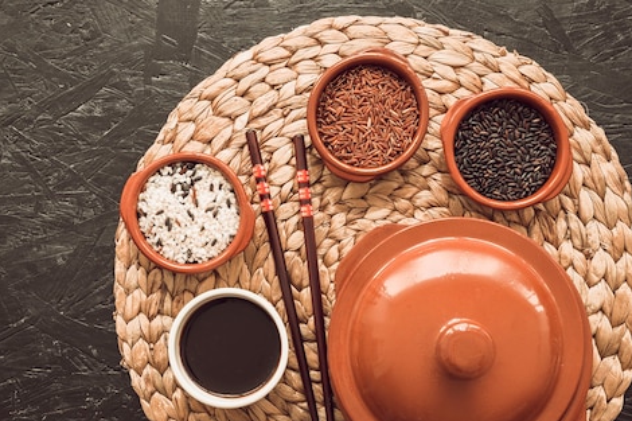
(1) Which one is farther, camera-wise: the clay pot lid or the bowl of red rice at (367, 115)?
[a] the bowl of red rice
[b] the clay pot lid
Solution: a
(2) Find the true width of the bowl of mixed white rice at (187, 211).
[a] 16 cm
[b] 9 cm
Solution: b
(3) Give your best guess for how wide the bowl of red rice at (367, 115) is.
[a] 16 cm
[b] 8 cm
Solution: b
